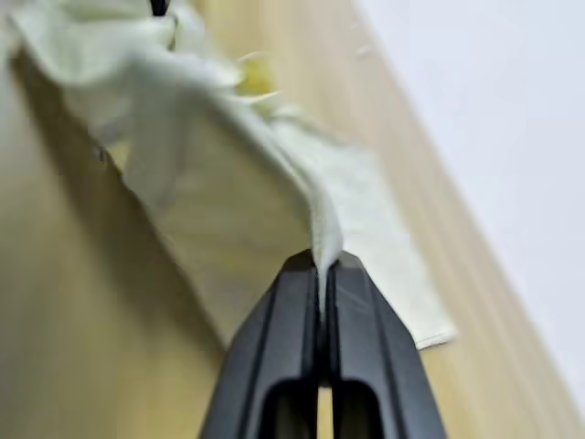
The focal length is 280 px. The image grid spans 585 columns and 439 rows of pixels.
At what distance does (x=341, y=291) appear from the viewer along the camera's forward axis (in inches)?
2.66

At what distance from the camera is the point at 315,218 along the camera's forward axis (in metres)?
0.084

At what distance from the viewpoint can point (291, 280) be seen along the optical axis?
7.0cm

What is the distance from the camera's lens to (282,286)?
69 mm

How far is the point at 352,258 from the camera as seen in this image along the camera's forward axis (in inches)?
3.08

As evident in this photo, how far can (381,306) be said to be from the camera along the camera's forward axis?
6.5 cm

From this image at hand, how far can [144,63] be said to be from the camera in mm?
123

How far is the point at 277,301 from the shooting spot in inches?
2.58

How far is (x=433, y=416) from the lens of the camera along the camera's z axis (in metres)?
0.051
